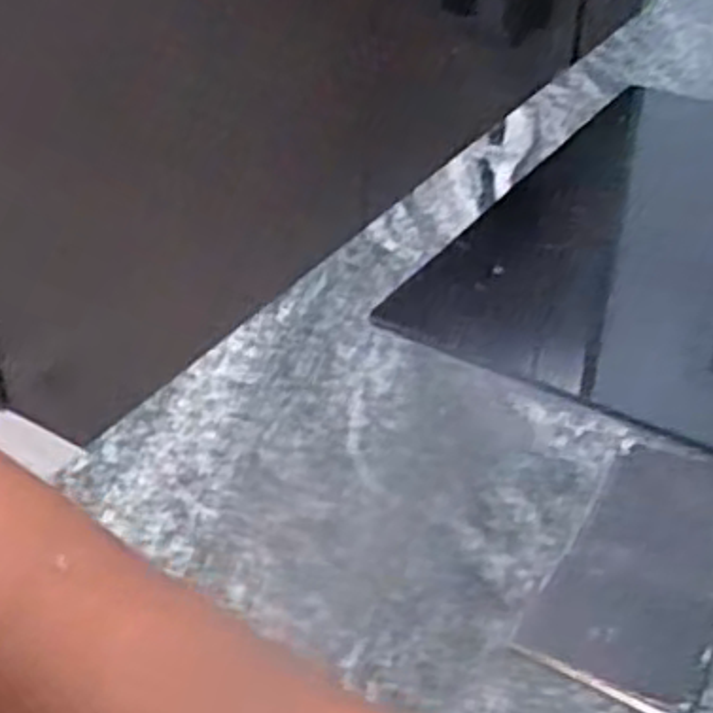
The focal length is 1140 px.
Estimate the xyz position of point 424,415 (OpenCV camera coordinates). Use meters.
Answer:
(0.027, 0.023, 0.455)

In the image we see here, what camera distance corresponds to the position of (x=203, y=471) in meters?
0.425

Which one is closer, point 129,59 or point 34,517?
point 34,517

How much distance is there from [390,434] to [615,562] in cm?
9.9

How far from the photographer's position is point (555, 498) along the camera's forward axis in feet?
1.362

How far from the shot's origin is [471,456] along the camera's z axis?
0.433 meters

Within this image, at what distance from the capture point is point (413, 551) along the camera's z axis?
1.293 ft

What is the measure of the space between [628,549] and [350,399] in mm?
124

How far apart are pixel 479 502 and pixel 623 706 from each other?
0.093 m

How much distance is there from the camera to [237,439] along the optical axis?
438 millimetres

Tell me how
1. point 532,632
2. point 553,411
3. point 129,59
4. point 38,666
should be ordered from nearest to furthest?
point 38,666
point 532,632
point 553,411
point 129,59

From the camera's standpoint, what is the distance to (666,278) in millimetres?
742

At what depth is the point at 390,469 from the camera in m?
0.429

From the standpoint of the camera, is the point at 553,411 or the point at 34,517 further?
the point at 553,411

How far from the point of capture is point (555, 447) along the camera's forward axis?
1.438 feet

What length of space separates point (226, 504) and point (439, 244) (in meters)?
0.202

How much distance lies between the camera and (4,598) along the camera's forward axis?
0.223m

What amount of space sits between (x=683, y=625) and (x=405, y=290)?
218 millimetres

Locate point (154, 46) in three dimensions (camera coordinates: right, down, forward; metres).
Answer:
(-0.216, -0.331, 1.208)

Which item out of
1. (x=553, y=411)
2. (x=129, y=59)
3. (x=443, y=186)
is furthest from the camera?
(x=129, y=59)

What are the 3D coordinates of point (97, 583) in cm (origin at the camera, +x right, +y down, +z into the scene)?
(-5.3, 4.7, 23.1)

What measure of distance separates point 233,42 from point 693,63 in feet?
1.813

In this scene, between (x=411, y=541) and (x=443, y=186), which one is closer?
(x=411, y=541)
